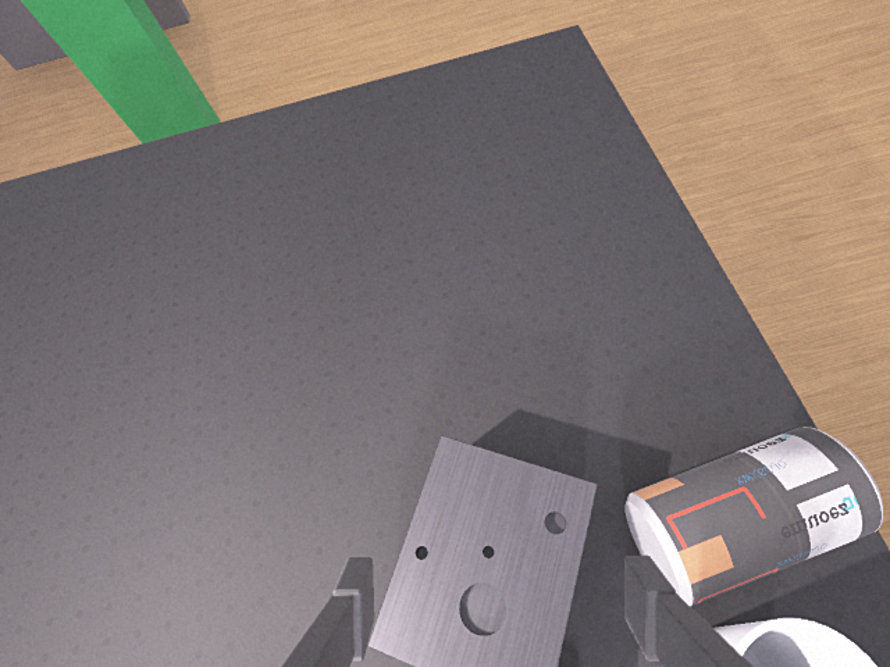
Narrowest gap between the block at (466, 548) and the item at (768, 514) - 2.2 cm
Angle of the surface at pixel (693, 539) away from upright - 86°
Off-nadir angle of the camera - 27°
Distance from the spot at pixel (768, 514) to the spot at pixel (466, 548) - 16.4 cm
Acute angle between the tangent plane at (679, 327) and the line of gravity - 90°
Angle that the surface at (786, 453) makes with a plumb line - 50°
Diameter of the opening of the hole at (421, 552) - 0.7 cm
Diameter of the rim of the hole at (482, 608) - 2.5 cm
